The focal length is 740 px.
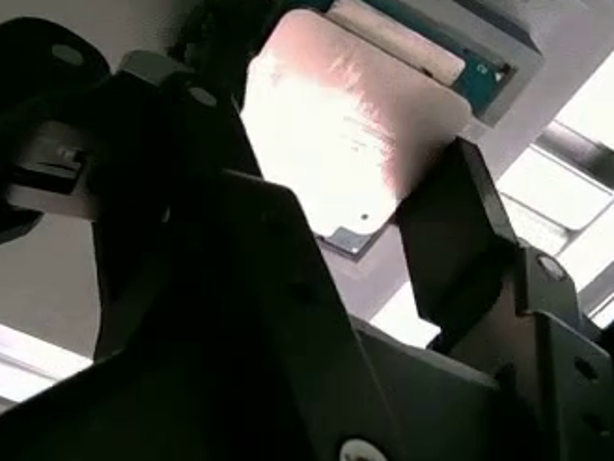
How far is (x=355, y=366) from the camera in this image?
0.255ft

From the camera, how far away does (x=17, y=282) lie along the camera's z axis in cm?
18.8

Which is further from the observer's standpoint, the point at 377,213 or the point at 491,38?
the point at 377,213

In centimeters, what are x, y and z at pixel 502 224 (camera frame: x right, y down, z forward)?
(3.4, -0.1, 13.2)

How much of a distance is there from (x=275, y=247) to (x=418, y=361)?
24mm

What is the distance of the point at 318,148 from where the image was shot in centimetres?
14.6

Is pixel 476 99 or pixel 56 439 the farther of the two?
pixel 476 99

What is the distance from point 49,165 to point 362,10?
0.202 ft

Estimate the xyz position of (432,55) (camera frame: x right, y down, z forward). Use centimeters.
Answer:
(2.3, -3.3, 13.7)

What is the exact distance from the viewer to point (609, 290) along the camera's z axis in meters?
0.203

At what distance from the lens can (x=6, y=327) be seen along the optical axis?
8.18 inches

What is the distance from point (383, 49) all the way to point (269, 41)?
0.021 metres

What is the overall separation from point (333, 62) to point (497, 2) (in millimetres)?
37

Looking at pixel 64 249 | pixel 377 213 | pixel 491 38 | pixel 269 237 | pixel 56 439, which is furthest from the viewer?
pixel 64 249

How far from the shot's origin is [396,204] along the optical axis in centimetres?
15.6

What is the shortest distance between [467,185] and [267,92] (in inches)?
1.63

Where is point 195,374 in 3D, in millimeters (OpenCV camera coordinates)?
(-12, 15, 78)

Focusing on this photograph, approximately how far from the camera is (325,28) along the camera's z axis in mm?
130

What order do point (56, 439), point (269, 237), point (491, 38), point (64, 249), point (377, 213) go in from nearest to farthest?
1. point (56, 439)
2. point (269, 237)
3. point (491, 38)
4. point (377, 213)
5. point (64, 249)

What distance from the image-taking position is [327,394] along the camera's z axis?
72mm

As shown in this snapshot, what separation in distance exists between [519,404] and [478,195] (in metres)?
0.051

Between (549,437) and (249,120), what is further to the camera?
(249,120)

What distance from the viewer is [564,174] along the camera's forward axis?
179mm
